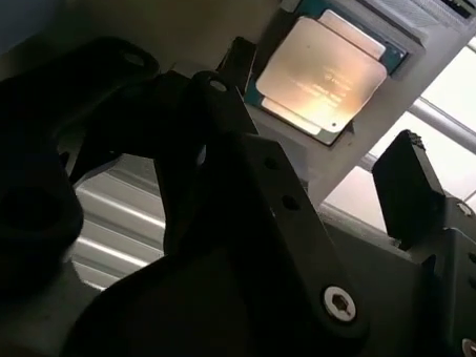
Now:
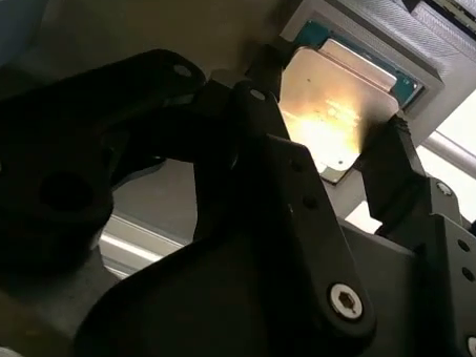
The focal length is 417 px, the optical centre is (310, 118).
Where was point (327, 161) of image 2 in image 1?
[321, 123]
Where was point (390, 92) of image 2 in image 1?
[379, 60]
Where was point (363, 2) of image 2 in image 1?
out of view
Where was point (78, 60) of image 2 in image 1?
[99, 33]
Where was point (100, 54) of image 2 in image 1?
[119, 27]
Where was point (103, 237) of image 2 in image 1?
[117, 204]
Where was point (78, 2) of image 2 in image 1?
out of view
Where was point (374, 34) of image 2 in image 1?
[363, 4]
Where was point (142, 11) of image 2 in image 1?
out of view
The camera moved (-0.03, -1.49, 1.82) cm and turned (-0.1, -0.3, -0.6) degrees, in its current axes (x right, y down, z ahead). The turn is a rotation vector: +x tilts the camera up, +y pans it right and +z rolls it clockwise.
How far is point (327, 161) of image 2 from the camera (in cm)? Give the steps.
Same point in image 1: (321, 123)
Lens distortion: small
Without the rotation = (321, 123) rotated by (0.1, 0.3, 0.6) degrees = (323, 122)
Shift in y = 122 - 161 = -39 px
Pixels from centre = 122 - 118 = 4 px
Depth = (focal length * move down - pixels from centre * move ahead) / shift = (417 * (-1.49) - 4 * 1.82) / (-39) = (-621.33 - 7.28) / (-39) = -628.61 / (-39) = 16.1 cm
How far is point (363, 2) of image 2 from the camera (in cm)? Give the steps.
Same point in image 1: out of view, so can't triangulate
Depth ~ 14.0 cm
